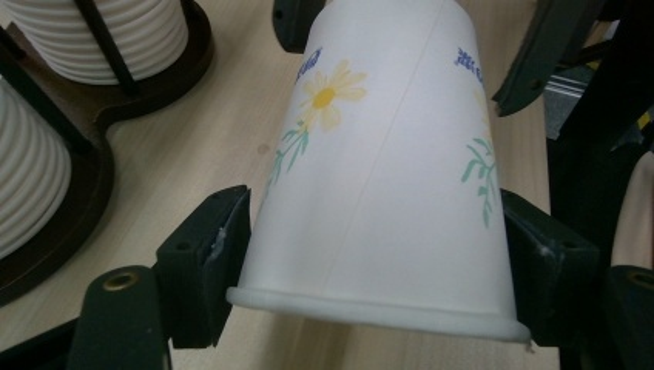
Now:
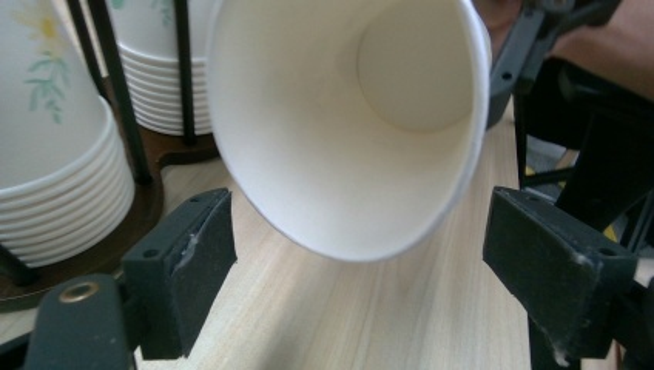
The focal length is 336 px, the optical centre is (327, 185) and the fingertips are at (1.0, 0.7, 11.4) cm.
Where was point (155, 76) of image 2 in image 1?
[46, 11]
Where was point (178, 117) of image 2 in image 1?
[102, 63]
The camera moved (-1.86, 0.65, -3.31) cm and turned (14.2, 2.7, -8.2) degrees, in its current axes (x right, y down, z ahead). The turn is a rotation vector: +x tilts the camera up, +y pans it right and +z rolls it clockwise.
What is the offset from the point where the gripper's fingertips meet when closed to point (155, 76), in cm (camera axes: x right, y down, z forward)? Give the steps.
In image 1: (46, 11)
Lens distortion: small
Without the rotation = (46, 11) rotated by (-14.2, -2.7, 8.2) degrees = (70, 66)
Shift in x = 70 - 155 = -85 px
Pixels from centre = 70 - 327 = -257 px
Depth = (focal length * move right - pixels from centre * move ahead) / shift = (336 * (-1.86) - (-257) * (-3.31)) / (-85) = (-624.96 - 850.67) / (-85) = -1475.63 / (-85) = 17.4 cm
Right of the camera = (x - centre x) * depth / focal length = (155 - 327) * 17.4 / 336 = -8.9 cm
Down from the camera = (y - centre y) * depth / focal length = (76 - 185) * 17.4 / 336 = -5.6 cm
From the fingertips = (right, down, depth) - fingertips = (-8.9, -5.6, 17.4) - (1.0, 0.7, 11.4) = (-9.9, -6.3, 6.0) cm
If I closed now, would that point be between the fingertips? no
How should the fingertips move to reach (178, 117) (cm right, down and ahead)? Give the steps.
In image 1: (102, 63)
Lens distortion: small
Without the rotation = (102, 63) rotated by (-14.2, -2.7, 8.2) degrees = (108, 118)
Shift in x = 108 - 178 = -70 px
Pixels from centre = 108 - 327 = -219 px
Depth = (focal length * move right - pixels from centre * move ahead) / shift = (336 * (-1.86) - (-219) * (-3.31)) / (-70) = (-624.96 - 724.89) / (-70) = -1349.85 / (-70) = 19.3 cm
Right of the camera = (x - centre x) * depth / focal length = (178 - 327) * 19.3 / 336 = -8.6 cm
Down from the camera = (y - centre y) * depth / focal length = (117 - 185) * 19.3 / 336 = -3.9 cm
From the fingertips = (right, down, depth) - fingertips = (-8.6, -3.9, 19.3) - (1.0, 0.7, 11.4) = (-9.6, -4.6, 7.9) cm
If I closed now, would that point be between the fingertips? no
